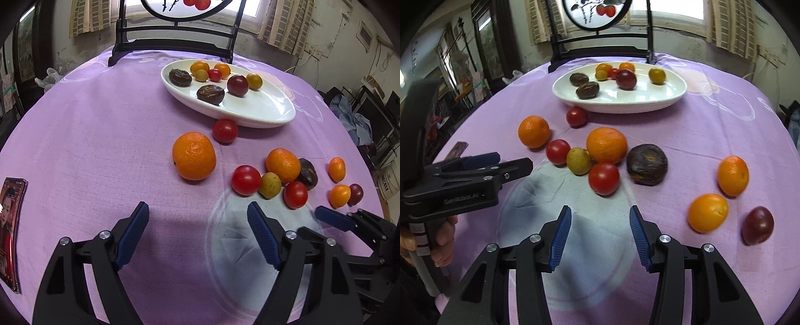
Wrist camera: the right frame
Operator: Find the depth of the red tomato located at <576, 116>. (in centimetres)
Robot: 21
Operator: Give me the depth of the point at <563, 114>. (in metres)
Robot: 0.25
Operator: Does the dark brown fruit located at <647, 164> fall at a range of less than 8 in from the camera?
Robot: Yep
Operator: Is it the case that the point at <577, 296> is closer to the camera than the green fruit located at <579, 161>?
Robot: Yep
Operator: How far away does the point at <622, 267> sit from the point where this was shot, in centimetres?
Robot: 11
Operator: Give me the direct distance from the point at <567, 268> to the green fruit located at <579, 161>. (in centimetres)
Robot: 11
